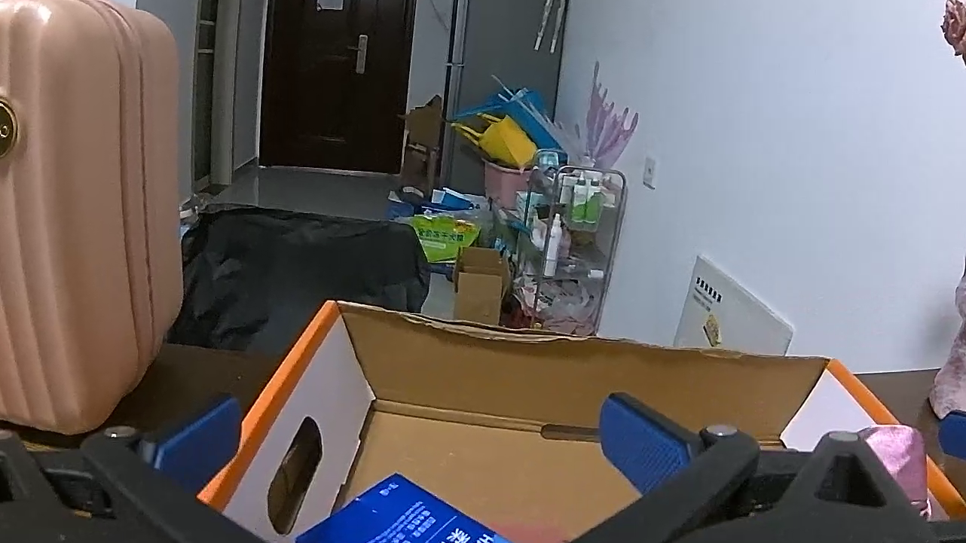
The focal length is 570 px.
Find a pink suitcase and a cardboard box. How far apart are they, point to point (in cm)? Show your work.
Pink suitcase: pixel (4, 264), depth ~ 21.3 cm
Cardboard box: pixel (481, 271), depth ~ 202.2 cm
Gap across the image ~ 41.2 cm
Depth gap = 202.2 - 21.3 = 180.9 cm
Straight-line distance = sqrt(gap across the image**2 + depth gap**2) = sqrt(41.2**2 + 180.9**2) = 185.5 cm
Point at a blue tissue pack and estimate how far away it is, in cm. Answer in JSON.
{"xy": [397, 516], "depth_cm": 18.1}
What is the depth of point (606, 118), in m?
1.988
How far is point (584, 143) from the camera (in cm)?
222.2
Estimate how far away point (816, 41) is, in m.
0.831
